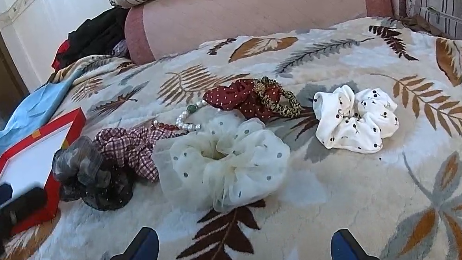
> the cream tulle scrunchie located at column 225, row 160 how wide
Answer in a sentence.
Edge to edge, the cream tulle scrunchie located at column 225, row 160 spans 10.3 centimeters.
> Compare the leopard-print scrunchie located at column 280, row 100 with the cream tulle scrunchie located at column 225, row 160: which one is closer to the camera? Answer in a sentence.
Comparing the leopard-print scrunchie located at column 280, row 100 and the cream tulle scrunchie located at column 225, row 160, the smaller distance from the camera belongs to the cream tulle scrunchie.
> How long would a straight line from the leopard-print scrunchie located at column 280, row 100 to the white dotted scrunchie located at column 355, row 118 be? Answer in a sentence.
The actual distance between the leopard-print scrunchie located at column 280, row 100 and the white dotted scrunchie located at column 355, row 118 is close to 10.1 centimeters.
